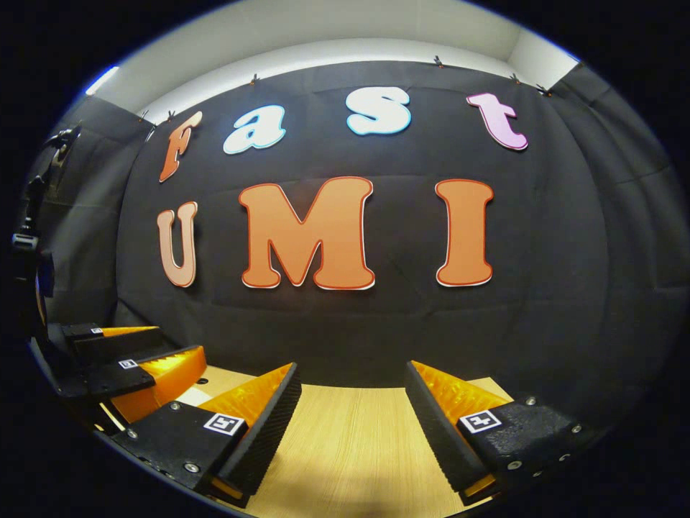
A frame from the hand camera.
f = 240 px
> Along the viewing direction, how far away is the surface at (303, 374)? In centimeters, please. A rough figure will do.
approximately 60 centimetres
> Estimate the camera's range to the surface at (530, 210). In centimeters, please. A rough figure will do.
approximately 48 centimetres
> In this picture, how far from the camera is the surface at (456, 103)? In centimeters, please. A rough figure will do.
approximately 49 centimetres
> Give the depth of the surface at (217, 221) relative to the camera. In centimeters, please. A rough figure will do.
approximately 59 centimetres
